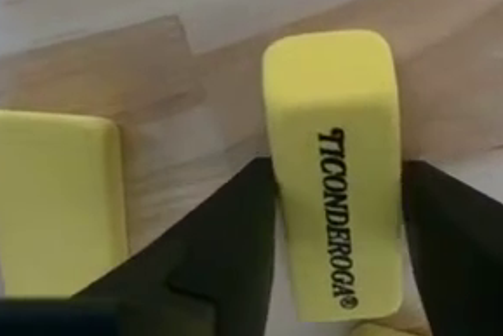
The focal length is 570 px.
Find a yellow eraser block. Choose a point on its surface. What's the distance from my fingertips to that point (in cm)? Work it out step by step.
Where the fingertips would meet: at (341, 184), depth ≈ 11.0 cm
Yellow eraser block: at (326, 183), depth ≈ 9.8 cm
Ahead = object depth - fingertip depth = 9.8 - 11.0 = -1.2 cm
Right of the fingertips ≈ -0.4 cm
Down from the fingertips ≈ -0.2 cm
Straight-line distance = √(ahead² + right² + down²) = √((-1.2)² + (-0.4)² + (-0.2)²) = 1.3 cm
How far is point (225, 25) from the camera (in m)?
0.098
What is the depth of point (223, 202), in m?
0.085
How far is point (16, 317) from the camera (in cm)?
3.5
